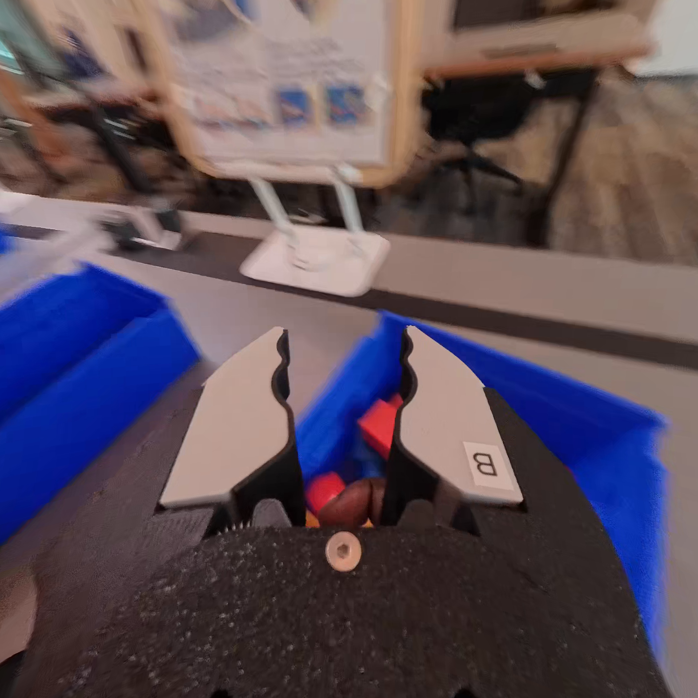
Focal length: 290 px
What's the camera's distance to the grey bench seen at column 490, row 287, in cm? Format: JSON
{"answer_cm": 42.8}
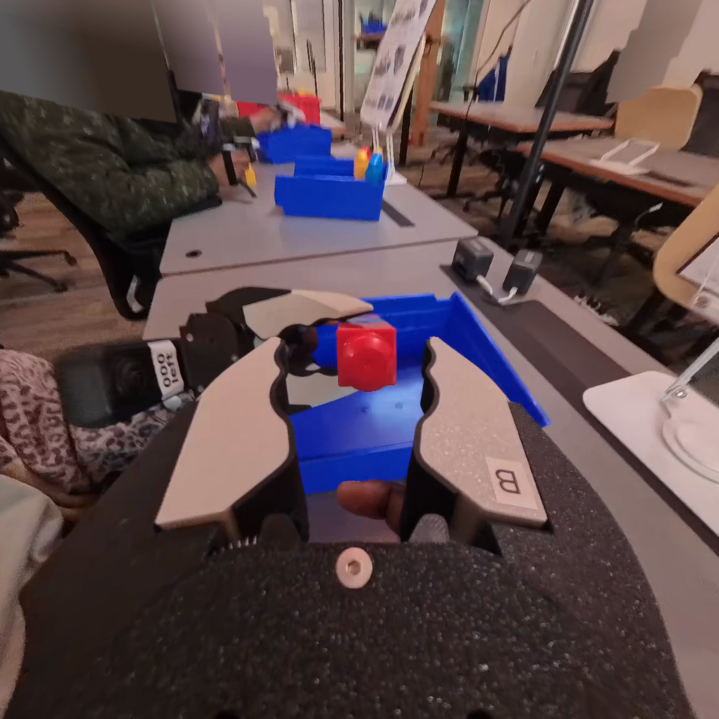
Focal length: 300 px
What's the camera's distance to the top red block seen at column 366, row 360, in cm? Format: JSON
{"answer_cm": 13.8}
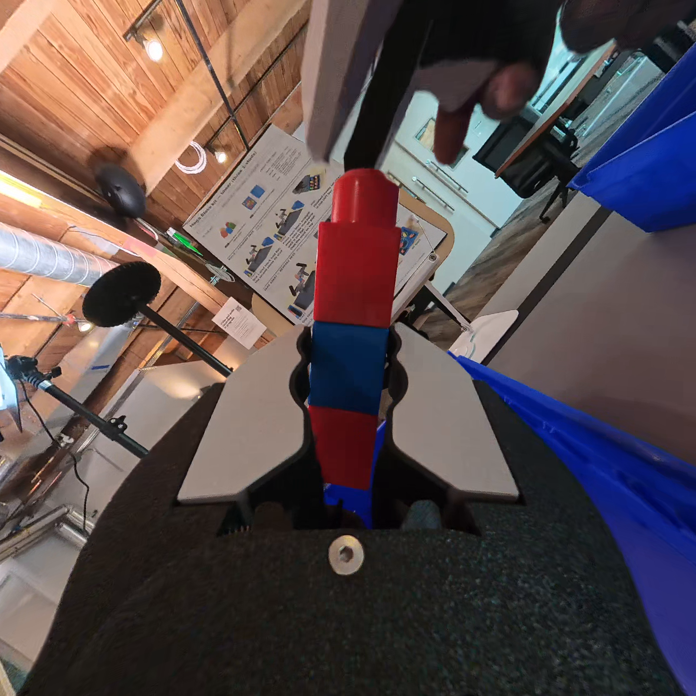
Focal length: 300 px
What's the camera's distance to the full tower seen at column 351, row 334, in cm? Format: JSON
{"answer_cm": 12.0}
